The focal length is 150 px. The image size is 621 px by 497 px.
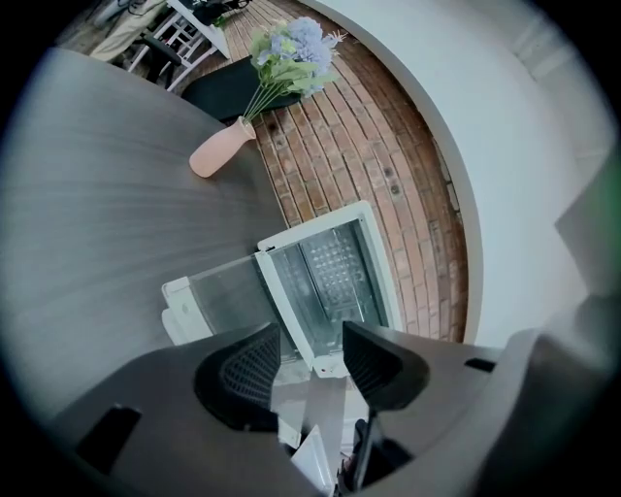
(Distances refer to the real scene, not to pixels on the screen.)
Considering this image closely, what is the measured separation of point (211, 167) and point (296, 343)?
1.354 ft

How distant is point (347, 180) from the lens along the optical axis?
1.674ft

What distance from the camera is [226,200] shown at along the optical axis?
28.7 cm

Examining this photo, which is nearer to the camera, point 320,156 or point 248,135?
point 248,135

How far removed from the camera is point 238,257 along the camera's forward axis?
27.6 centimetres

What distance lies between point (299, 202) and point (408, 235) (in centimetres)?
44.2

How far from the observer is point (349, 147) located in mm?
483

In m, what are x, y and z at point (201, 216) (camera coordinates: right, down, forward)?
(-0.190, -0.057, 0.215)

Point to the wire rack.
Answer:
[335, 272]

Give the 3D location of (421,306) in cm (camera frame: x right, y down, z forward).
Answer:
(48.9, 25.1, 54.3)

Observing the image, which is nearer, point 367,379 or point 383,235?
point 367,379

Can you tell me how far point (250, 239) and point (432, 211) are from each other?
2.099 feet

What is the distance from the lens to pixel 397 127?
1.406 feet

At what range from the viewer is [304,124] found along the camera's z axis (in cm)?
49.2

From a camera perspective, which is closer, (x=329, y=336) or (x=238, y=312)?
(x=238, y=312)

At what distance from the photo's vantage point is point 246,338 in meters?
0.064

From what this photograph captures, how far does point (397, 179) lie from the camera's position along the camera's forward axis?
47.4 cm

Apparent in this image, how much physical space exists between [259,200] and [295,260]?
24.1 centimetres
